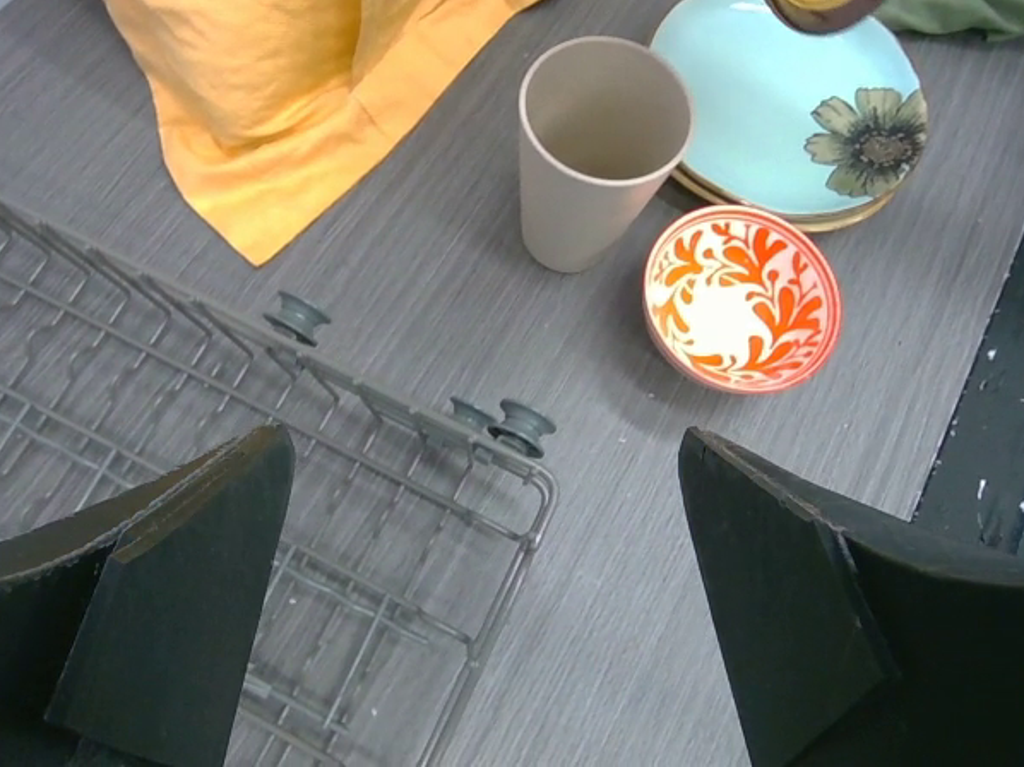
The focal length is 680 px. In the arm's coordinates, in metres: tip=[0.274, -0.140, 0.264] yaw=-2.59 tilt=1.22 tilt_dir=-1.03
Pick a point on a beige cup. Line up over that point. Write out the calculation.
Beige cup: at (607, 117)
Spot straight below the gripper: (472, 539)
Gap right in the image ≈ 0.073 m
Gap up in the image ≈ 0.225 m
Image right, in the arm's axes = (cos(yaw), sin(yaw)) = (cos(-2.59), sin(-2.59)) = (-0.852, -0.524)
Image up, in the arm's axes = (-sin(yaw), cos(yaw)) = (0.524, -0.852)
Move = gap right × image right + gap up × image up = 0.073 × (-0.852, -0.524) + 0.225 × (0.524, -0.852) = (0.056, -0.230) m
Goal = tip + move = (0.274, -0.140) + (0.056, -0.230) = (0.330, -0.370) m
Length of the move = √(0.056² + (-0.230)²) = 0.237 m
Lined up to begin with (within 0.02 m)? 0.237 ≥ 0.02, so no
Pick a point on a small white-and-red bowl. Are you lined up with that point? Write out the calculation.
Small white-and-red bowl: at (740, 291)
Spot straight below the gripper: (472, 539)
Gap right in the image ≈ 0.167 m
Gap up in the image ≈ 0.150 m
Image right, in the arm's axes = (cos(yaw), sin(yaw)) = (cos(-2.59), sin(-2.59)) = (-0.852, -0.524)
Image up, in the arm's axes = (-sin(yaw), cos(yaw)) = (0.524, -0.852)
Move = gap right × image right + gap up × image up = 0.167 × (-0.852, -0.524) + 0.150 × (0.524, -0.852) = (-0.064, -0.215) m
Goal = tip + move = (0.274, -0.140) + (-0.064, -0.215) = (0.210, -0.355) m
Length of the move = √((-0.064)² + (-0.215)²) = 0.224 m
Lined up (within 0.02 m)? 0.224 ≥ 0.02, so no
